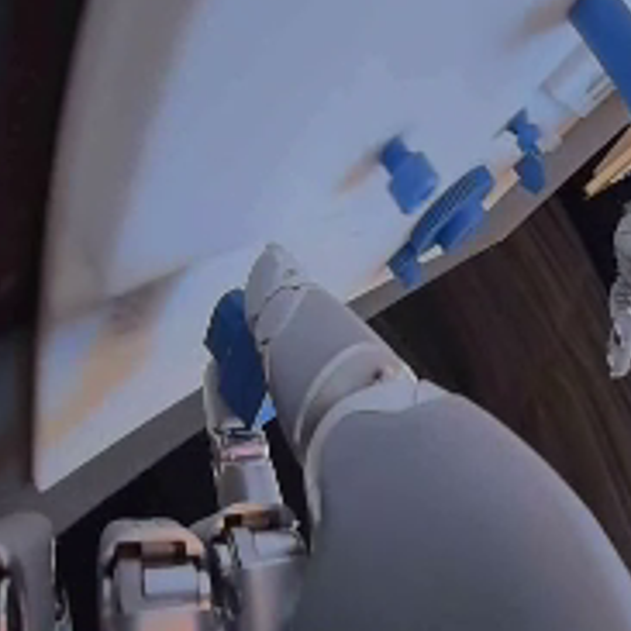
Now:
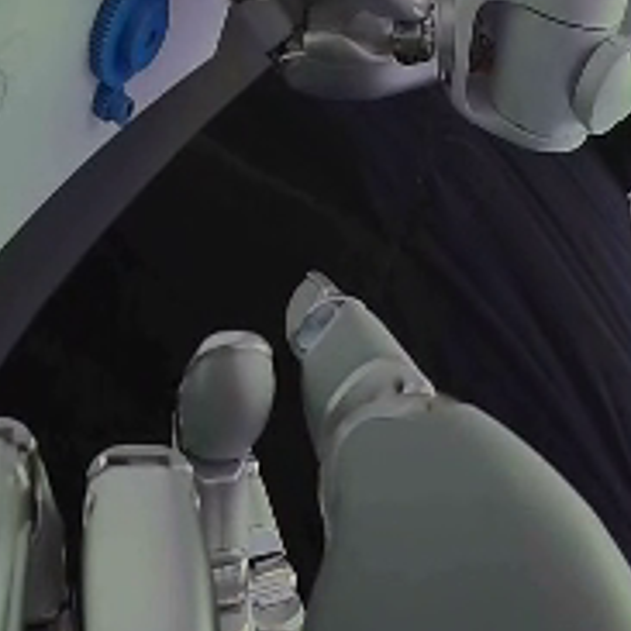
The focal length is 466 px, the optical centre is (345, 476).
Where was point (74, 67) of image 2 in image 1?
[405, 224]
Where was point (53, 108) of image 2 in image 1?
[376, 249]
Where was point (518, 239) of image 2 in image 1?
[594, 488]
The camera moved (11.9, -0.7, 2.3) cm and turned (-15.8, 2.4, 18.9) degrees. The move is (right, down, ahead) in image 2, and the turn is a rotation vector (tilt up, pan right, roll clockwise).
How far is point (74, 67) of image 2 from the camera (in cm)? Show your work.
Same point in image 1: (405, 224)
Lens distortion: too large to triangulate
Depth by eye ≈ 18.6 cm
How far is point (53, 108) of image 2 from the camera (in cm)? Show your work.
Same point in image 1: (376, 249)
Lens distortion: too large to triangulate
Depth by eye ≈ 19.1 cm
